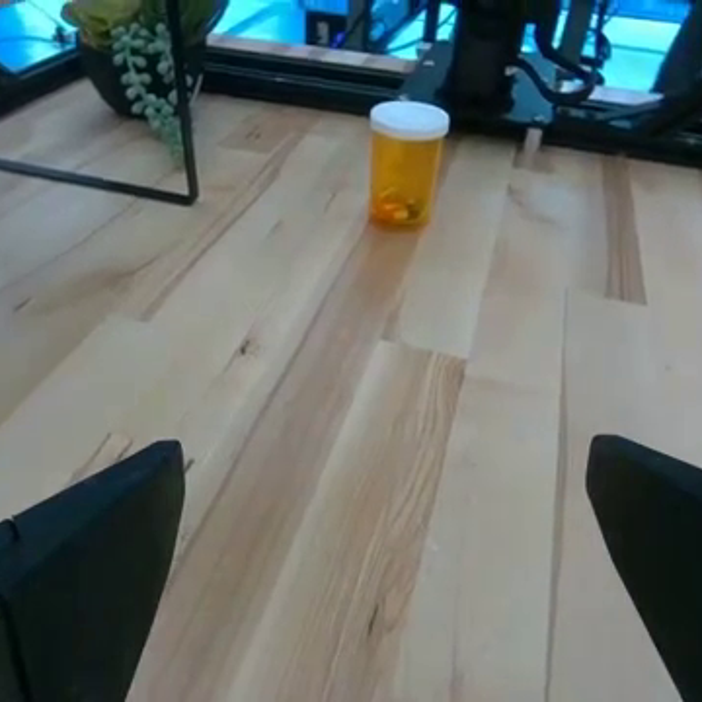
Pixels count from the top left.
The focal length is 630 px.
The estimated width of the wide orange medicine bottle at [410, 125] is 3.9 cm.
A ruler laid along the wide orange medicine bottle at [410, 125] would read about 7.3 cm.
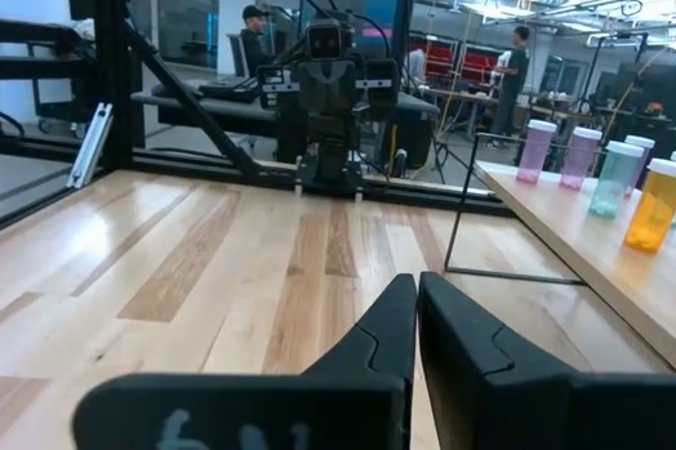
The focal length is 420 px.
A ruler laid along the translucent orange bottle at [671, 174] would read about 6.2 cm.
